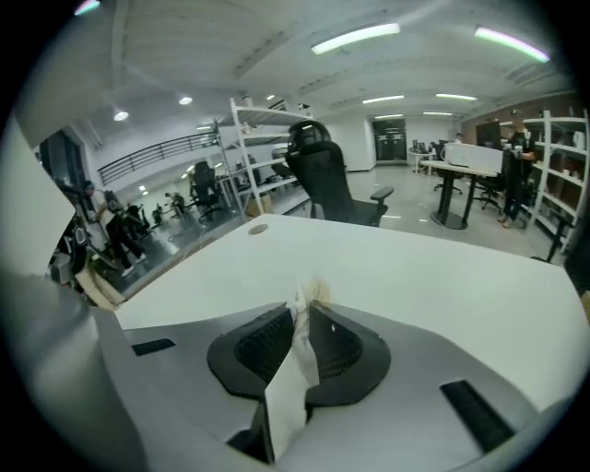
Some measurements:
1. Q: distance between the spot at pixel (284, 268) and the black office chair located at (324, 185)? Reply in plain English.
About 26.2 inches apart.
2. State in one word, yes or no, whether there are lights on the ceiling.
Yes
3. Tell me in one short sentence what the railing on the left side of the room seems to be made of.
The railing seems to be made of metal.
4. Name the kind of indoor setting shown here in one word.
Office
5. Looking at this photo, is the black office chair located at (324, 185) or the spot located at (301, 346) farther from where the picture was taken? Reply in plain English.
The black office chair is deeper.
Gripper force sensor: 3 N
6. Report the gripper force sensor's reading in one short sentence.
The gripper force sensor reads 3 N.
